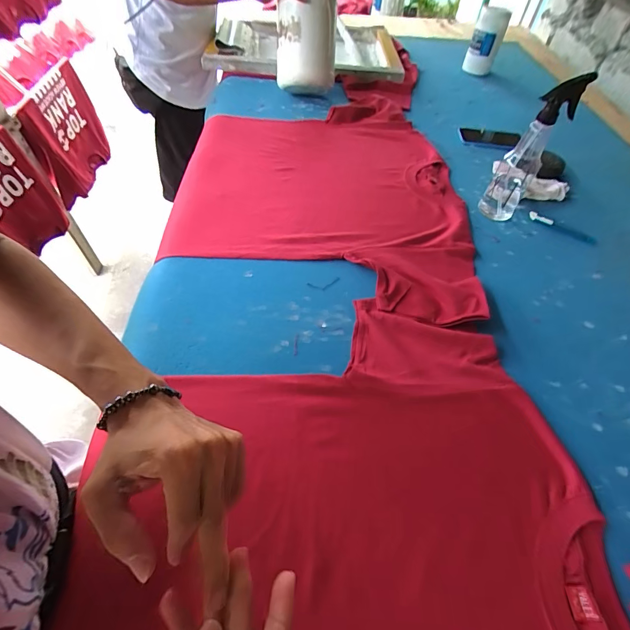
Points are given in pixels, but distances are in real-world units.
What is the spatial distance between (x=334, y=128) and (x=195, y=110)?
588 millimetres

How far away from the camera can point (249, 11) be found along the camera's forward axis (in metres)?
1.148

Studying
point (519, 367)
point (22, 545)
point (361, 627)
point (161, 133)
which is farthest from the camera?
point (161, 133)

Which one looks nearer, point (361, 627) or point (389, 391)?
point (361, 627)

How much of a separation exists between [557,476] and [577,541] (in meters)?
0.064

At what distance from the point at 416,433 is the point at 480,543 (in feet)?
0.410

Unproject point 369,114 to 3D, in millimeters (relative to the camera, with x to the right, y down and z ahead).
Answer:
(143, -526, 925)

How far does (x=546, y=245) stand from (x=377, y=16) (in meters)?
1.430

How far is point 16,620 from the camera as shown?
240 millimetres

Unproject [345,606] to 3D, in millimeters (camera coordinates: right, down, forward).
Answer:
(29, 275, 333)

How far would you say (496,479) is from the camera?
41.1cm

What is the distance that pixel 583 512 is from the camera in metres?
0.390

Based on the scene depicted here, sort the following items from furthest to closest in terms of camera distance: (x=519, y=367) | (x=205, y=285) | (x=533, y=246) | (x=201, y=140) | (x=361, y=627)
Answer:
(x=201, y=140), (x=533, y=246), (x=205, y=285), (x=519, y=367), (x=361, y=627)

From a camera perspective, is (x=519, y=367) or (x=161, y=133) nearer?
(x=519, y=367)

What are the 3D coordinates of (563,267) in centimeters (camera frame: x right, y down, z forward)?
(45.2, -8.7, 64.1)

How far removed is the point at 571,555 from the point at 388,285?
387 mm

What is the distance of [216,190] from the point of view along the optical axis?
0.707 m

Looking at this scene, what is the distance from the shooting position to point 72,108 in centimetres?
138.6

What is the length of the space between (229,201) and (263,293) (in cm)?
24.4

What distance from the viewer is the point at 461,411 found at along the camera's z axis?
45.4 centimetres

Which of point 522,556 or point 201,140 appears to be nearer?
point 522,556

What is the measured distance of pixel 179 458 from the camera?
0.219 m

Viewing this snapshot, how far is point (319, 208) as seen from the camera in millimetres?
697
